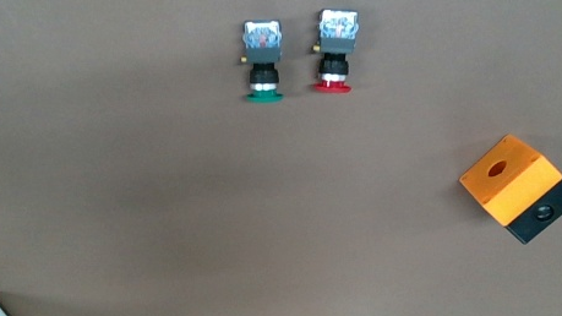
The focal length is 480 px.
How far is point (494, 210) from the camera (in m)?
0.460
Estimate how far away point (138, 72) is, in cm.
48.7
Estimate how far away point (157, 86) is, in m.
0.493
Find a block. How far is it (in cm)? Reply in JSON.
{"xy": [514, 183], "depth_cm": 44.9}
